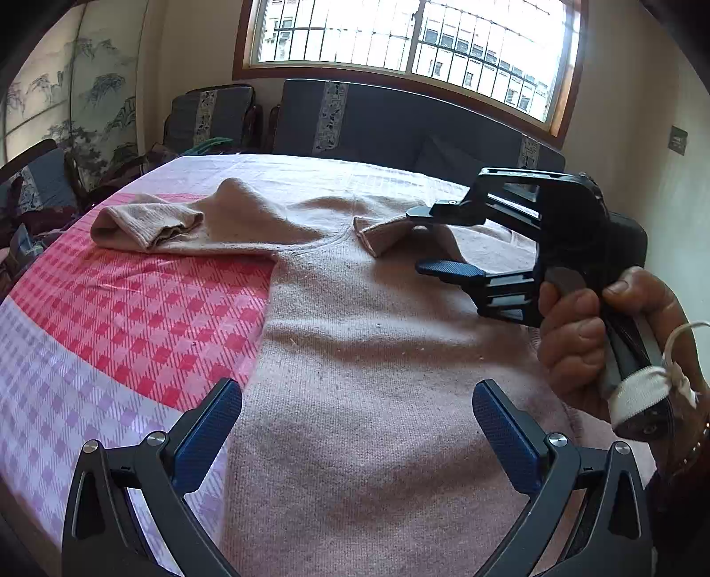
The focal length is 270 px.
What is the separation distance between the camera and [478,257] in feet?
0.951

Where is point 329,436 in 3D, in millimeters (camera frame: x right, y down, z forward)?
(-14, 74, 135)

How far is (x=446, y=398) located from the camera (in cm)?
16.2

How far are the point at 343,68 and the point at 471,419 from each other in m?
1.629

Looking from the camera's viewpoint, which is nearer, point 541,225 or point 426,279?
point 541,225

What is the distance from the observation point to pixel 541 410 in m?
0.155

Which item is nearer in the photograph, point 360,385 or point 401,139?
point 360,385

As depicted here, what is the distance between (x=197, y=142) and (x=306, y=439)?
163.8 cm

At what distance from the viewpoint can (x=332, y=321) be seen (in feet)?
0.662

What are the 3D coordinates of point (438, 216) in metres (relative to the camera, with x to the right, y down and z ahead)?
(0.064, -0.066, 0.199)

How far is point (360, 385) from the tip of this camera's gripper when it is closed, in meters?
0.038

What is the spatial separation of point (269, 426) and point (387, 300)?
13.6cm

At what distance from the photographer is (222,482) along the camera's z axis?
0.358 feet

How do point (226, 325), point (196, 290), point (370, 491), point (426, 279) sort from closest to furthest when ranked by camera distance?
point (370, 491), point (226, 325), point (196, 290), point (426, 279)

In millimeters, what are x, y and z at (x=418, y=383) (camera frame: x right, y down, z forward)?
(41, 54, 170)

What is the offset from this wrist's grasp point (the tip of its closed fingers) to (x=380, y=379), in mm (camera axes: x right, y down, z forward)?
(16, 15, 39)

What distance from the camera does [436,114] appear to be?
3.436ft

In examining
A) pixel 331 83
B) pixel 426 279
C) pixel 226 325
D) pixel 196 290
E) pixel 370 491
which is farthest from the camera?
pixel 331 83

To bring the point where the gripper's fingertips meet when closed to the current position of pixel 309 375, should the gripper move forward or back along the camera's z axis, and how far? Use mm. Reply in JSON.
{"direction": "forward", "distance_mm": 33}

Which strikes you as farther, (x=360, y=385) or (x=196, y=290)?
(x=196, y=290)

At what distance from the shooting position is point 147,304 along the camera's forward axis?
0.610 ft

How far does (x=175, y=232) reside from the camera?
25.5cm

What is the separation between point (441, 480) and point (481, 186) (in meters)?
0.188

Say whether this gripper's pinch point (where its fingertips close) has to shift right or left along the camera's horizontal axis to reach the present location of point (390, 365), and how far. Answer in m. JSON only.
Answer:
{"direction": "right", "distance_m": 0.023}

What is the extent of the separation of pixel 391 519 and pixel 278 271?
200 mm

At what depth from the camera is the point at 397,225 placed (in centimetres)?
25.2
